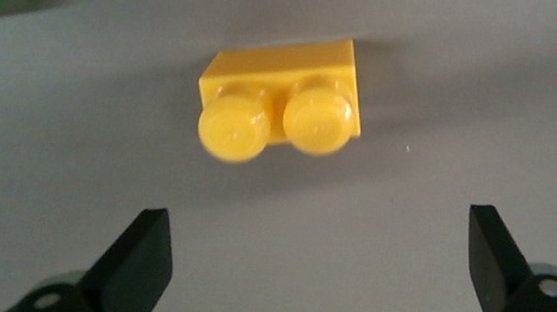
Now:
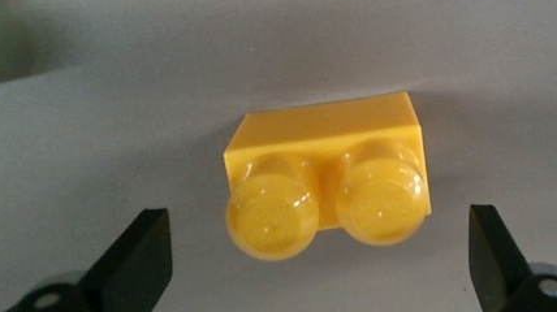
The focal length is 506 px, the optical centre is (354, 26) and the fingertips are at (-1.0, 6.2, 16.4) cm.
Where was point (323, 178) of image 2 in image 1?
[276, 102]
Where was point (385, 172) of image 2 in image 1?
[323, 100]
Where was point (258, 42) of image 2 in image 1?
out of view
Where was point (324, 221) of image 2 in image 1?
[274, 134]
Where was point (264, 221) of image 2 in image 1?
[228, 132]
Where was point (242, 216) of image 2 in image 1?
[211, 127]
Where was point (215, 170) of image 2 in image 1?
[191, 92]
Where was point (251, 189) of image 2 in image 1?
[219, 107]
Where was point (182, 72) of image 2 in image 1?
[167, 13]
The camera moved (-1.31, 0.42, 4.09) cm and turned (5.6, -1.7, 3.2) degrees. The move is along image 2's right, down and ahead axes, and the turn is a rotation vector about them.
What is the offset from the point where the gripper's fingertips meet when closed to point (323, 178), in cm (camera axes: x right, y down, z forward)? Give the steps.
Same point in image 1: (276, 102)
Lens distortion: small
Corrected for the turn = (276, 102) rotated by (-5.6, 1.7, -3.2) degrees = (296, 157)
Shift in x = 296 - 323 = -27 px
Pixels from centre = 296 - 354 = -58 px
Depth = (focal length * move right - pixels from centre * move ahead) / shift = (506 * (-1.31) - (-58) * 4.09) / (-27) = (-662.86 - (-237.22)) / (-27) = -425.64 / (-27) = 15.8 cm
Right of the camera = (x - centre x) * depth / focal length = (323 - 354) * 15.8 / 506 = -1.0 cm
Down from the camera = (y - centre y) * depth / focal length = (178 - 26) * 15.8 / 506 = 4.7 cm
Offset = (right, down, depth) - fingertips = (-1.0, 4.7, 15.8) - (-1.0, 6.2, 16.4) = (0.0, -1.5, -0.6) cm
Between the fingers? maybe
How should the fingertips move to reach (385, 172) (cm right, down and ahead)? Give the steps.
Same point in image 1: (323, 100)
Lens distortion: small
Corrected for the turn = (323, 100) rotated by (-5.6, 1.7, -3.2) degrees = (343, 152)
Shift in x = 343 - 385 = -42 px
Pixels from centre = 343 - 354 = -11 px
Depth = (focal length * move right - pixels from centre * move ahead) / shift = (506 * (-1.31) - (-11) * 4.09) / (-42) = (-662.86 - (-44.99)) / (-42) = -617.87 / (-42) = 14.7 cm
Right of the camera = (x - centre x) * depth / focal length = (385 - 354) * 14.7 / 506 = 0.9 cm
Down from the camera = (y - centre y) * depth / focal length = (172 - 26) * 14.7 / 506 = 4.2 cm
Offset = (right, down, depth) - fingertips = (0.9, 4.2, 14.7) - (-1.0, 6.2, 16.4) = (1.9, -2.0, -1.7) cm
Between the fingers? no
